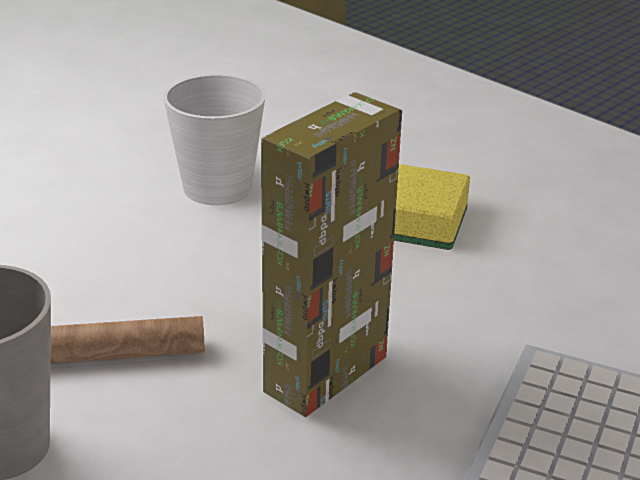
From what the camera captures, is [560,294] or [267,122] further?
[267,122]

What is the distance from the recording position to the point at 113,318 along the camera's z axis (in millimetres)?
804

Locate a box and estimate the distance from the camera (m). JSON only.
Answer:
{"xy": [327, 248], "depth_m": 0.665}

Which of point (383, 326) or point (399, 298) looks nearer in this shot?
point (383, 326)

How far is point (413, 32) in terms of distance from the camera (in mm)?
3579

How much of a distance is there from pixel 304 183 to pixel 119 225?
319 mm

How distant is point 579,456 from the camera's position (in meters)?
0.67

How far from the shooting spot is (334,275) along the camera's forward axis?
682 mm

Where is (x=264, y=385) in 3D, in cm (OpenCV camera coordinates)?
(-3.6, 9.4, 73.5)

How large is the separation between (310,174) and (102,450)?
0.22m

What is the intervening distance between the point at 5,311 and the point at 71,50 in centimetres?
58.0

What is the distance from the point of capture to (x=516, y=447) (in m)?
0.68

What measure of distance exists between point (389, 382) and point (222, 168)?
0.837 ft

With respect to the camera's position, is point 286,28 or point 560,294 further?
point 286,28

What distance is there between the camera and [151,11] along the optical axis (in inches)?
51.06

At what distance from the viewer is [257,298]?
82.8cm

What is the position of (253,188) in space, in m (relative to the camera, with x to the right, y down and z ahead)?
(-0.056, -0.044, 0.962)

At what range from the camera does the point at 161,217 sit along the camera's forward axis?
920 mm
